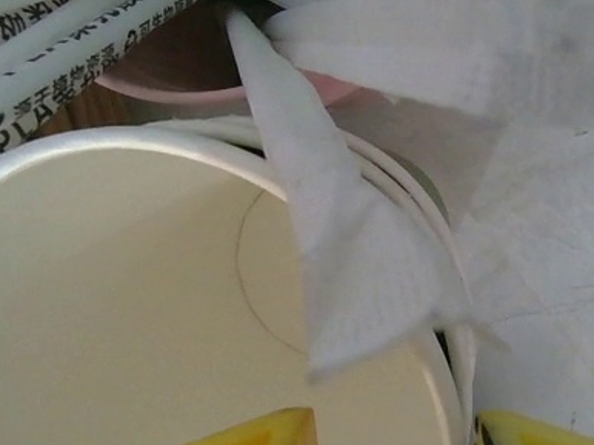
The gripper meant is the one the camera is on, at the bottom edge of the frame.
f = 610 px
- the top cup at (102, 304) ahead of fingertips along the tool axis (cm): 4.2
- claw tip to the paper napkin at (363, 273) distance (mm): 29
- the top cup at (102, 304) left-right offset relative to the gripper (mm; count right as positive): -64
